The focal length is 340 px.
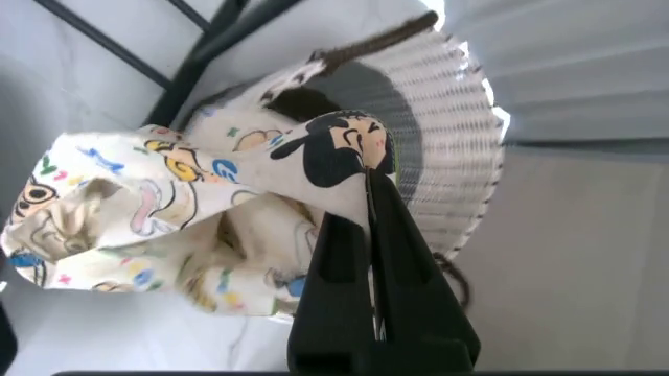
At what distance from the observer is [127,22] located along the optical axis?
0.597 meters

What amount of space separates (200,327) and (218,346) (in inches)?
2.79

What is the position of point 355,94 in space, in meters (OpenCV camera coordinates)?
(0.048, -0.177, 0.648)

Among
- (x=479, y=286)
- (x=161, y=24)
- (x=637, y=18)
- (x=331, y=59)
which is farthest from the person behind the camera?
(x=479, y=286)

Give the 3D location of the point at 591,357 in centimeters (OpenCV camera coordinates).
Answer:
(66.5, 43.8, 84.3)

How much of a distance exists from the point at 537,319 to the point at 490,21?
90.3 centimetres

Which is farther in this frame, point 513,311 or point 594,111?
point 594,111

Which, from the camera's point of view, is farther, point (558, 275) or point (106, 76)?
point (558, 275)

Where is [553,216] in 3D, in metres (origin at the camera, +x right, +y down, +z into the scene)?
(0.699, 0.095, 1.045)

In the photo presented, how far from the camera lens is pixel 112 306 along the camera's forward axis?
625 mm

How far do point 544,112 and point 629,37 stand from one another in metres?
0.439

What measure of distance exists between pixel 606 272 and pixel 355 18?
3.188ft

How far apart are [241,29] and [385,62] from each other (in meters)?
0.223

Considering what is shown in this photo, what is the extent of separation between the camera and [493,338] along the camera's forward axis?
1001mm

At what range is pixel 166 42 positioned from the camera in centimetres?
63.9

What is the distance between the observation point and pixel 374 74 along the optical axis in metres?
0.575

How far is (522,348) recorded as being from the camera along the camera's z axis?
0.947 meters

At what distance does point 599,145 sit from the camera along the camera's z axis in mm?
1097

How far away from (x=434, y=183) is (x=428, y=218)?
8.7 cm

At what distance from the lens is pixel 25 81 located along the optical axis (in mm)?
525

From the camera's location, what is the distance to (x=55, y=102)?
550 mm

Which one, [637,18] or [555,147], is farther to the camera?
[555,147]

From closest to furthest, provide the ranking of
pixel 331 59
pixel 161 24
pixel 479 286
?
pixel 331 59 → pixel 161 24 → pixel 479 286
